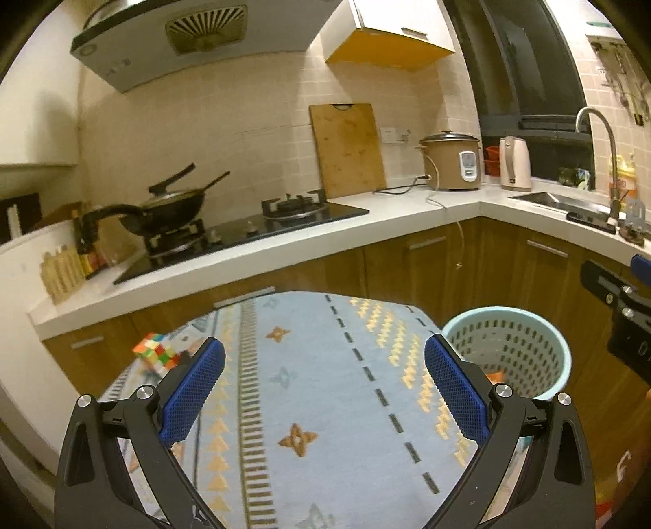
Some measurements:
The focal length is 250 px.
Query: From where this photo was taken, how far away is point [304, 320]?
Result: Point [304, 320] is at a depth of 423 mm.
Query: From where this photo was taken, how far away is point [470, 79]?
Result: Point [470, 79] is at a depth of 985 mm.
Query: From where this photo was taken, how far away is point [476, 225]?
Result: Point [476, 225] is at a depth of 708 mm.
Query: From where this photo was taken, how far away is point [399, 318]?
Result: Point [399, 318] is at a depth of 386 mm.
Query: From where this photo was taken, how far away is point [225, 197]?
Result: Point [225, 197] is at a depth of 964 mm.
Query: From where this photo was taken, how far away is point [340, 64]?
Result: Point [340, 64] is at a depth of 909 mm.
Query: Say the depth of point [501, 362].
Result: Seen from the camera, point [501, 362] lies at a depth of 450 mm.
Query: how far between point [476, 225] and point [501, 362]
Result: The distance separating point [476, 225] and point [501, 362] is roughly 454 mm.
